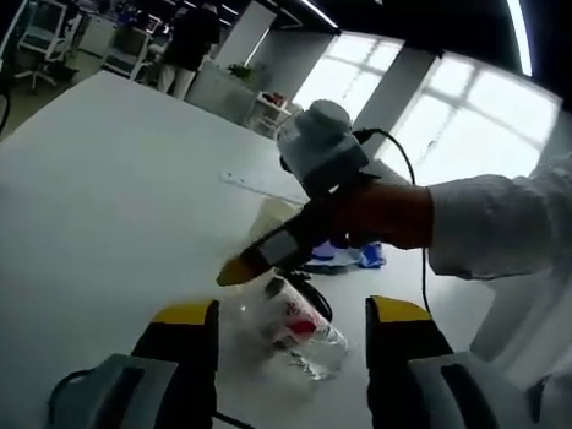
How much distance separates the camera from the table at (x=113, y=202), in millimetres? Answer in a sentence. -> In this image, the depth of the table at (x=113, y=202) is roughly 298 millimetres.
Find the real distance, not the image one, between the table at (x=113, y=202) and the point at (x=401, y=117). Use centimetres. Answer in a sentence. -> The actual distance between the table at (x=113, y=202) and the point at (x=401, y=117) is close to 318.5 centimetres.
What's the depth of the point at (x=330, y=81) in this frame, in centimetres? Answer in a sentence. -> The point at (x=330, y=81) is at a depth of 394.2 centimetres.
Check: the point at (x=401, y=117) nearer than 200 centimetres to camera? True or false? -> false
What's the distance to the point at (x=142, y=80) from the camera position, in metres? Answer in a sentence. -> The point at (x=142, y=80) appears at a camera distance of 2.297 metres.
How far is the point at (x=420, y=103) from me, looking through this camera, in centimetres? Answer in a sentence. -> Along the camera's viewing axis, the point at (x=420, y=103) is 262.8 centimetres out.
